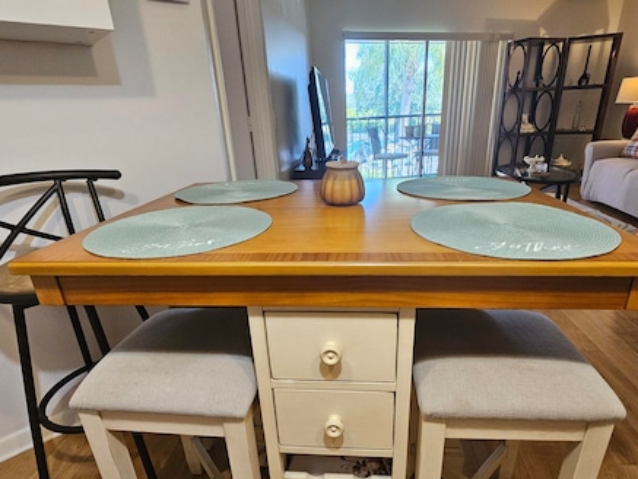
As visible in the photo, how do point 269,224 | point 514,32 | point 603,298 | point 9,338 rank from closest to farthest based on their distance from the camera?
point 603,298 < point 269,224 < point 9,338 < point 514,32

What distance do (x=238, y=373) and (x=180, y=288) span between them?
217 mm

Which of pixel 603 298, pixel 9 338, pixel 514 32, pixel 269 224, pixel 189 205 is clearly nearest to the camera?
pixel 603 298

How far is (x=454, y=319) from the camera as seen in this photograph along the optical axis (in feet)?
2.84

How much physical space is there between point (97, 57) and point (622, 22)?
244 inches

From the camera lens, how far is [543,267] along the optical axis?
55 centimetres

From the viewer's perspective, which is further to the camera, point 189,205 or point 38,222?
point 38,222

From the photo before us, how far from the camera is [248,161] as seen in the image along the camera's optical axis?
2106 mm

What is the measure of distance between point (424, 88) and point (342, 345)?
16.5 feet

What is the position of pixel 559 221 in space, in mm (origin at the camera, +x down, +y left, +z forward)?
(-31, -460, 720)

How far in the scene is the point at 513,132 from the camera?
5027 mm

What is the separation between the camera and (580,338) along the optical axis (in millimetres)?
1780

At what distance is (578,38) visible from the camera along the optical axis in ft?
14.5

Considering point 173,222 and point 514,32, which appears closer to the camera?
point 173,222

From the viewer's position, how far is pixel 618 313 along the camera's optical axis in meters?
2.04

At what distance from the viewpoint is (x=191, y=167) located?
4.76 feet

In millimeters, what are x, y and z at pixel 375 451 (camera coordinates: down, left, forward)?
(439, -118, 742)

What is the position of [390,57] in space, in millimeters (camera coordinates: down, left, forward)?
(-2158, -880, 4890)

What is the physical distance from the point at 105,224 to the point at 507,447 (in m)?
1.16

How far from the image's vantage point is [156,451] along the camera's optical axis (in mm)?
1279

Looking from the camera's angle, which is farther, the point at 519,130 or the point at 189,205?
the point at 519,130

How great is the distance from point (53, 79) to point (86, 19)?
29 centimetres

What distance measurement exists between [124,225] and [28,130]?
2.02ft
